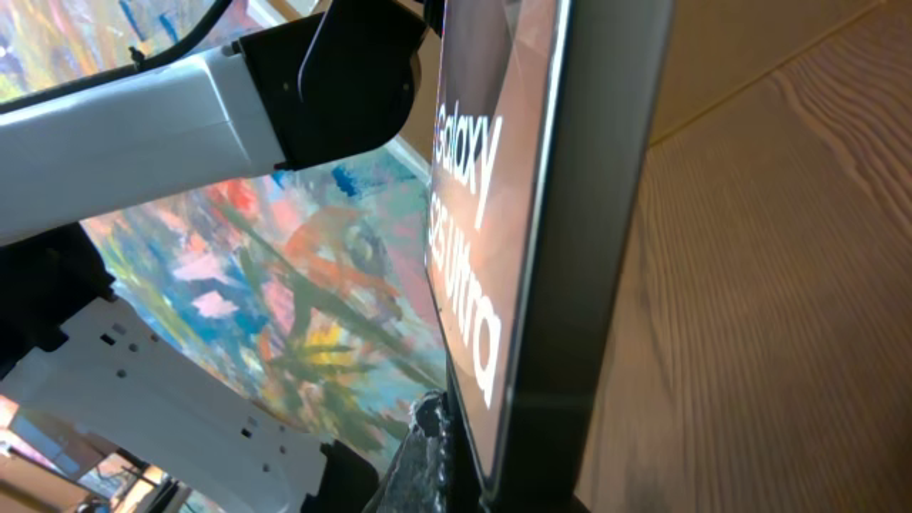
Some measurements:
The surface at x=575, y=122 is 29.7 cm above the tabletop.
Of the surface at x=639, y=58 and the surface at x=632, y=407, the surface at x=639, y=58 is higher.
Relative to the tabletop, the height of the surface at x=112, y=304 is 34.8 cm.
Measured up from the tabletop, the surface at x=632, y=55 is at 29.7 cm.
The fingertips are 25.7 cm off the tabletop.
